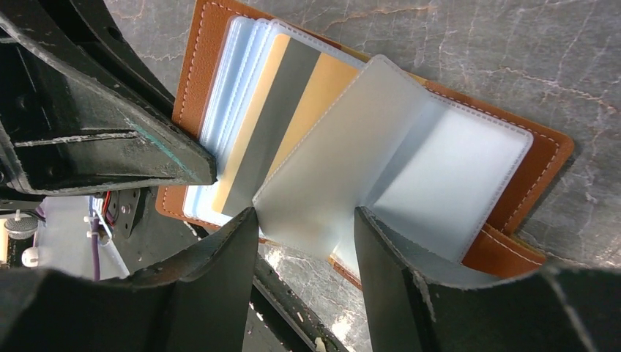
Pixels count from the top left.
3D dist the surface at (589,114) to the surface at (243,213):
5.2 in.
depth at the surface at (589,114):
4.4 in.
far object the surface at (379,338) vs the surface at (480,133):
The surface at (480,133).
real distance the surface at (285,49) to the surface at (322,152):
1.6 in.
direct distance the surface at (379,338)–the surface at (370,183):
2.4 in.
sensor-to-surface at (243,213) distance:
5.1 in.
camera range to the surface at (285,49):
4.6 in.
